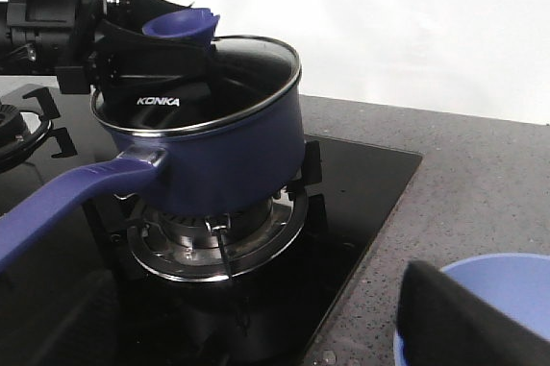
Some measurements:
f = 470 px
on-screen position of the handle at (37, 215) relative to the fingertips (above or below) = above
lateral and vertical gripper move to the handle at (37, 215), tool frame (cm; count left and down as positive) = (+12.3, +4.4)
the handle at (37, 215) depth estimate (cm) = 26.3
